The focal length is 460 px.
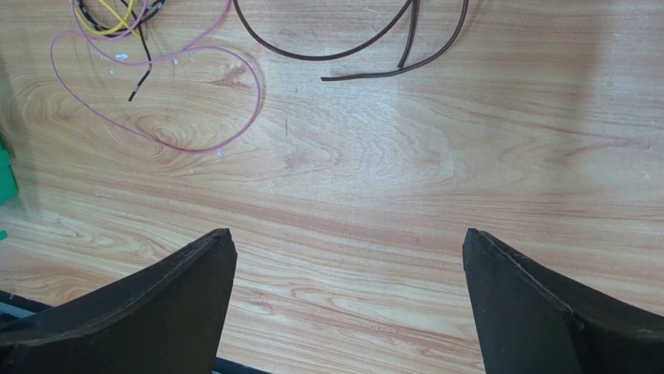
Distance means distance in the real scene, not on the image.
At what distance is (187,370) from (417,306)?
0.16 m

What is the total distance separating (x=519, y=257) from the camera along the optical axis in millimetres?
111

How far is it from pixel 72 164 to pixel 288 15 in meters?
0.20

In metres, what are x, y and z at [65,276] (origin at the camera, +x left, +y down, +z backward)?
(0.212, 0.072, -0.371)

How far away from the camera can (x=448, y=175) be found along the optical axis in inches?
8.42

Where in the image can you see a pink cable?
(157, 105)

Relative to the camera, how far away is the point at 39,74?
296 mm

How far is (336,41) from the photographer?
0.692ft

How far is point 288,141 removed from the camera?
9.50 inches

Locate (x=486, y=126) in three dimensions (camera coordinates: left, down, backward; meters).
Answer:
(-0.068, -0.026, -0.198)

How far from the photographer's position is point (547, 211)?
0.661ft

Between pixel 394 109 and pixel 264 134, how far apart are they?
0.241ft

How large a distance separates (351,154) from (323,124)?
0.02 metres

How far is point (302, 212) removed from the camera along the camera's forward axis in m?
0.25

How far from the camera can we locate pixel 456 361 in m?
0.25

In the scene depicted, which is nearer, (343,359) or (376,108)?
(376,108)

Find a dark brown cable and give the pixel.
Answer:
(380,35)

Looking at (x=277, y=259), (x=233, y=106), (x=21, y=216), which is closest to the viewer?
(x=233, y=106)

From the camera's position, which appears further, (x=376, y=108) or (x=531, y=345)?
(x=376, y=108)
